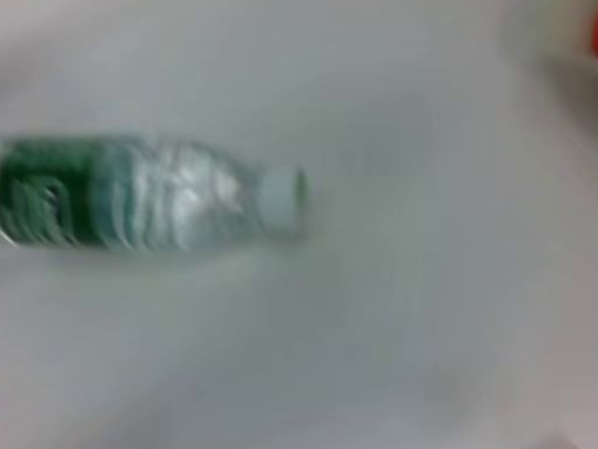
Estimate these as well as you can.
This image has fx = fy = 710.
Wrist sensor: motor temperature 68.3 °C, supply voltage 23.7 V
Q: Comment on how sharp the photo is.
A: The photo is blurry, with fine details smeared.
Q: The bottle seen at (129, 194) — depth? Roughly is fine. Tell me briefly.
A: It's about 0.34 m away.
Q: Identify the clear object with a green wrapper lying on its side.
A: It is a plastic bottle with a cap.
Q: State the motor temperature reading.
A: 68.3 °C
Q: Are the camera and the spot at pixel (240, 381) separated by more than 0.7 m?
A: no
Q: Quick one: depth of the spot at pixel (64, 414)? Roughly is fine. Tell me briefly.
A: Approximately 0.35 m.
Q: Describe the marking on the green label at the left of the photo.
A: Pale, blurred lettering
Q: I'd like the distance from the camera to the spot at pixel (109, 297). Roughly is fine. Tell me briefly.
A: Approximately 0.38 m.
